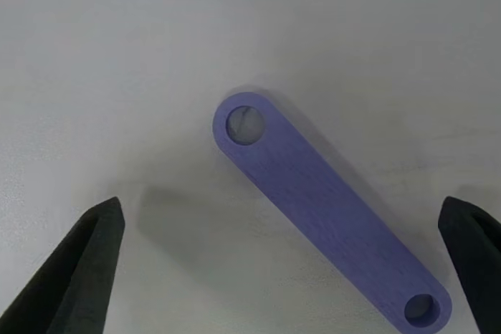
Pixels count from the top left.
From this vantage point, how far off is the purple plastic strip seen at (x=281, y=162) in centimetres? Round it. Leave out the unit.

12

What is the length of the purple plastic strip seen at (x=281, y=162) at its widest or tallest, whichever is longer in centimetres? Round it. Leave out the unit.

9

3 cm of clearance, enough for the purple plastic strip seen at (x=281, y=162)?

Yes.

